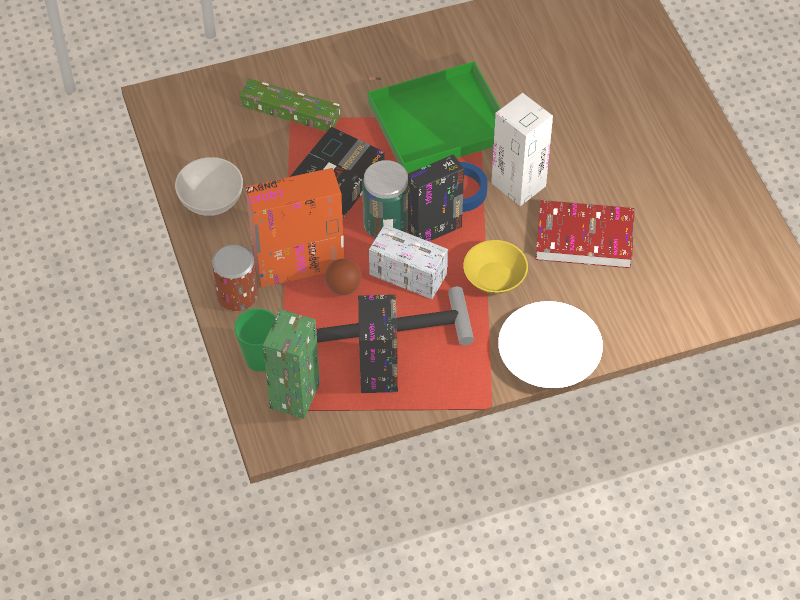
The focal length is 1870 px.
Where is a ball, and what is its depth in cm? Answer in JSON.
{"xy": [343, 277], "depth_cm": 332.7}
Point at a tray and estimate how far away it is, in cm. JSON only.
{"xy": [436, 116], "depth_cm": 361.6}
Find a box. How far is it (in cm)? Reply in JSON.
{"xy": [291, 363], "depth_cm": 309.2}
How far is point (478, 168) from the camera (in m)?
3.515
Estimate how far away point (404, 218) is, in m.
3.412
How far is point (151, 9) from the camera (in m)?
4.743
